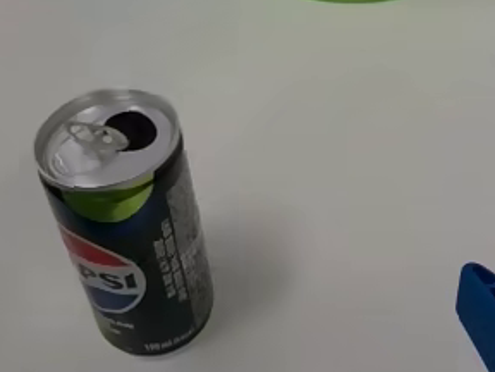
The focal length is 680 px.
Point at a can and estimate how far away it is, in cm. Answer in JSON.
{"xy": [121, 188], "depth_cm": 21.8}
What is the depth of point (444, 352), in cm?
26.4
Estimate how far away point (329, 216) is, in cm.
32.6
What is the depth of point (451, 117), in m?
0.37
